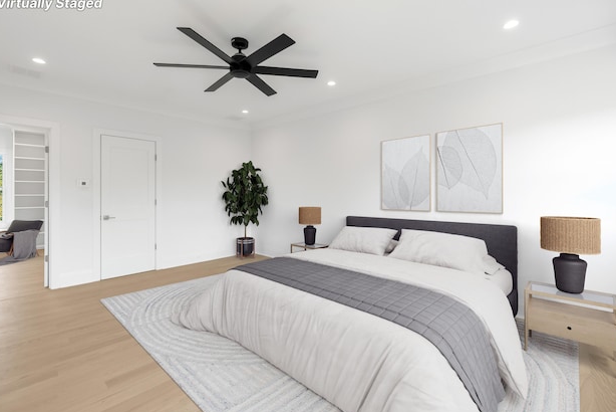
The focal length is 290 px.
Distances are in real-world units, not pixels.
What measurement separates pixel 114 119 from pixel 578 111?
221 inches

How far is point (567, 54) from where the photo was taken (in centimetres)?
267

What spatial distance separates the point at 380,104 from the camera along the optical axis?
3.98m

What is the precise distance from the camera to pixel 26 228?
5.75 meters

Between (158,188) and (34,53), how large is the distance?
2269 mm

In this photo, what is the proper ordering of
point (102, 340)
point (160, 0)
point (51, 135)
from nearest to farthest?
point (160, 0) → point (102, 340) → point (51, 135)

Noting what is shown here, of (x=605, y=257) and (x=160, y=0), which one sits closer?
(x=160, y=0)

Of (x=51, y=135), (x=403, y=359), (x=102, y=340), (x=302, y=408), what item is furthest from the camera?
(x=51, y=135)

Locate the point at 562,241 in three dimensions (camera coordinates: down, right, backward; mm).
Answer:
(278, 1987, -2272)

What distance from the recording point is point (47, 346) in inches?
94.5

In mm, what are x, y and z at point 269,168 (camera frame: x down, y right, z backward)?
(-732, -751, -5631)

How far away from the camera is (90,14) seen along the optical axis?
7.56ft

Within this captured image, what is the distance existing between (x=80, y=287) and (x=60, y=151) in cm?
185

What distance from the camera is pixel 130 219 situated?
453 centimetres

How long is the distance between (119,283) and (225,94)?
120 inches

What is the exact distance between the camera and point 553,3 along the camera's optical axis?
7.06 ft

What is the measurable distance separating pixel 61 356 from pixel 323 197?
3533 millimetres

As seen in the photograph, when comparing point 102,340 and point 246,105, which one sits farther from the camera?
point 246,105

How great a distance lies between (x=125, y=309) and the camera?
316cm

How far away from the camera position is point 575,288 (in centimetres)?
229

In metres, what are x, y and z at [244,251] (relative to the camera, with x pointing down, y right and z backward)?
(0.88, -1.23, -5.59)

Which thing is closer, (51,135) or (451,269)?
(451,269)

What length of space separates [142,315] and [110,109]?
3.11 meters
